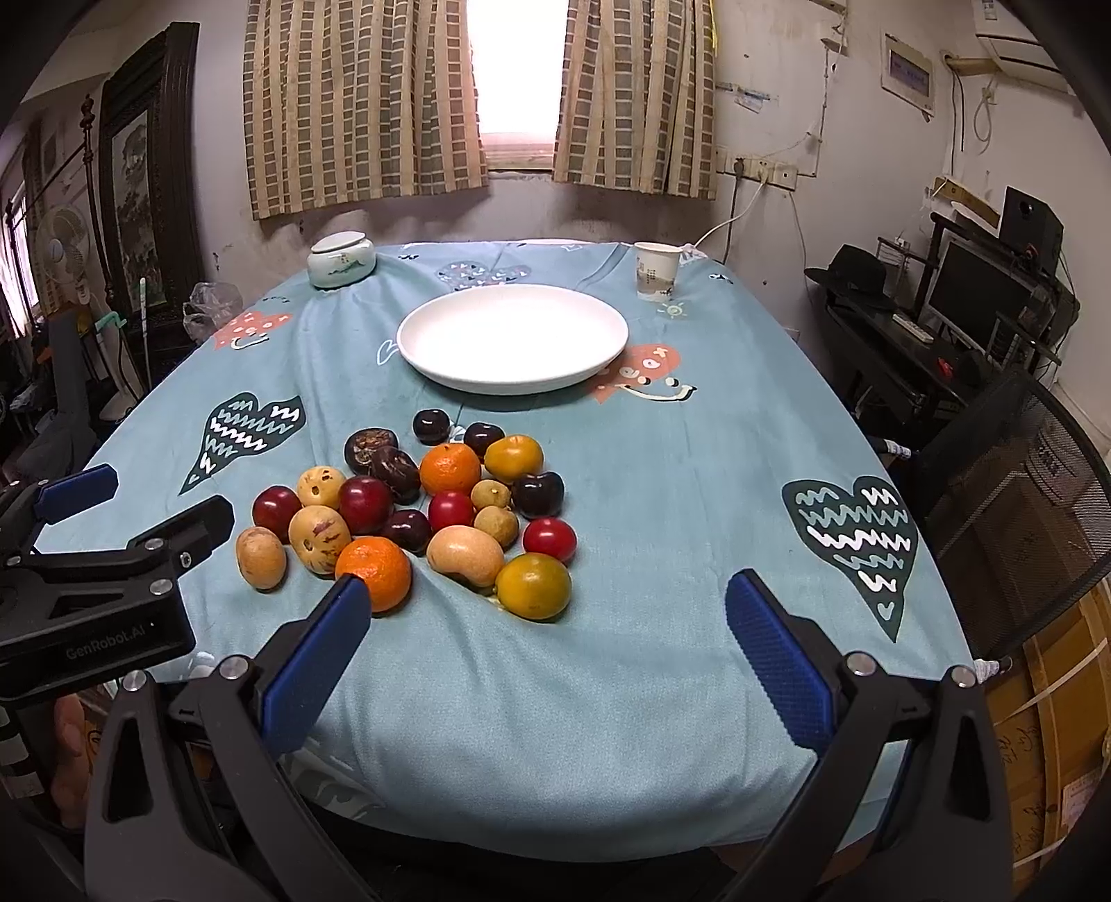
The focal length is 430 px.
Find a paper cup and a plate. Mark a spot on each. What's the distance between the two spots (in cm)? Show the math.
Paper cup: at (657, 261), depth ≈ 55.7 cm
Plate: at (491, 339), depth ≈ 48.7 cm
Gap across the image ≈ 26.5 cm
Depth gap = 55.7 - 48.7 = 7.0 cm
Distance = √(gap across the image² + depth gap²) = √(26.5² + 7.0²) = 27.4 cm
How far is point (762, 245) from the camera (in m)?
1.162
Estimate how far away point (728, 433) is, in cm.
36.2
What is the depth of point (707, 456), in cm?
34.1
